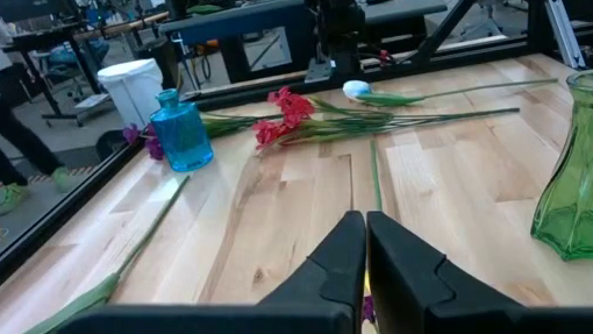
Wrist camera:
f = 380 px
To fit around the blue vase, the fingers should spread 5.9 cm.
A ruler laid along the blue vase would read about 11.3 cm.
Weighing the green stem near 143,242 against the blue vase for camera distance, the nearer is the green stem.
